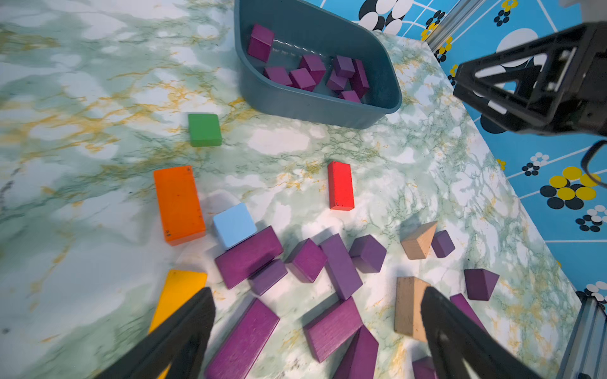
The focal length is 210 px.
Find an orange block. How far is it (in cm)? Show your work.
Location: (184, 228)
Edges: (173, 168), (186, 241)
Apparent size = sqrt((186 - 173)**2 + (241 - 168)**2) = 74 px
Actual size ~ 6.2 cm
Depth = focal length * actual size / apparent size = 210 * 6.2 / 74 = 17.6 cm
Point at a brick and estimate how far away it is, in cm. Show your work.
Location: (336, 325)
Edges: (310, 346), (358, 311)
Apparent size = sqrt((358 - 310)**2 + (346 - 311)**2) = 59 px
Actual size ~ 6.0 cm
Depth = focal length * actual size / apparent size = 210 * 6.0 / 59 = 21.4 cm
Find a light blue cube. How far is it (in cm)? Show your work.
Location: (235, 225)
Edges: (226, 210), (242, 240)
Apparent size = sqrt((242 - 226)**2 + (240 - 210)**2) = 34 px
Actual size ~ 3.0 cm
Depth = focal length * actual size / apparent size = 210 * 3.0 / 34 = 18.5 cm
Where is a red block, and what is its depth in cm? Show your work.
Location: (340, 174)
Edges: (339, 162), (342, 210)
Apparent size = sqrt((342 - 339)**2 + (210 - 162)**2) = 48 px
Actual size ~ 6.3 cm
Depth = focal length * actual size / apparent size = 210 * 6.3 / 48 = 27.6 cm
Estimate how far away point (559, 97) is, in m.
0.158
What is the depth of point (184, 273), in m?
0.177
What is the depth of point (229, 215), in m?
0.195
